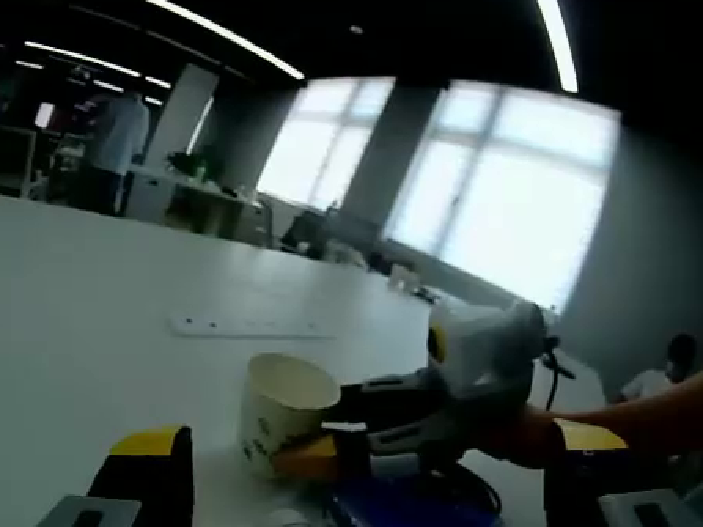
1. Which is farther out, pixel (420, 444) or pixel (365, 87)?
pixel (365, 87)
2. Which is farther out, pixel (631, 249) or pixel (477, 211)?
pixel (477, 211)
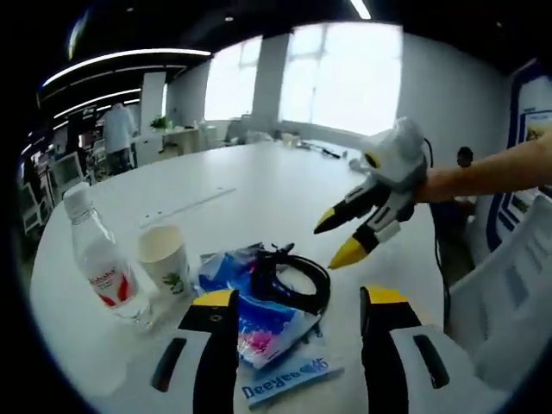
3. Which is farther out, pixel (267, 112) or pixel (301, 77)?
pixel (267, 112)
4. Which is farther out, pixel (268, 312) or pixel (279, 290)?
pixel (279, 290)
